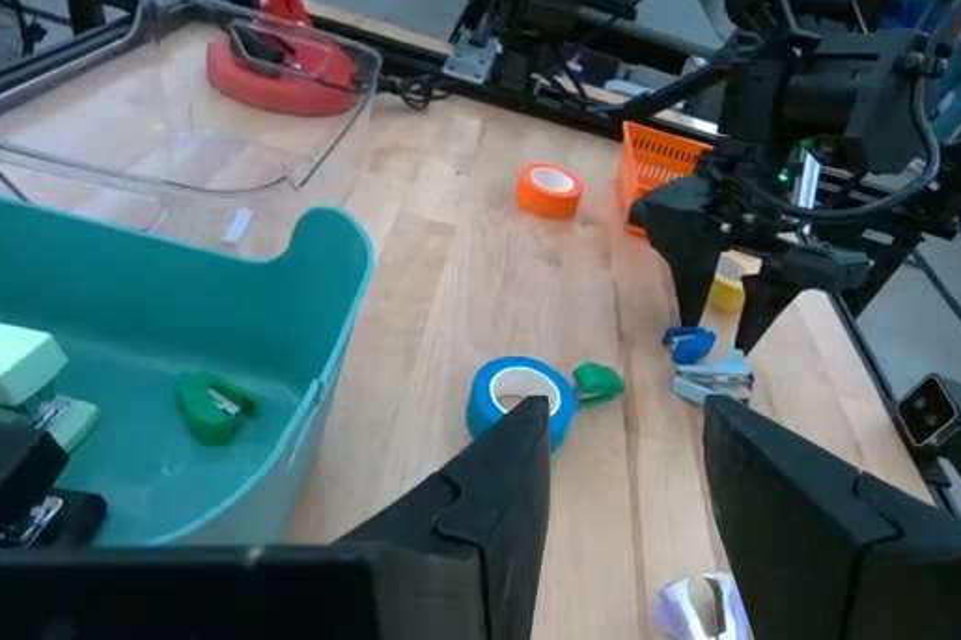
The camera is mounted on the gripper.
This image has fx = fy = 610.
**Determine if the pale green stapler at (13, 353) is positioned left of the end effector.**
yes

**gripper pushed 9 centimeters where it points... still short of the pale green stapler at (13, 353)?**
yes

**How far to go forward till I'm level with the blue tape roll at (515, 375) in cm?**
23.2 centimeters

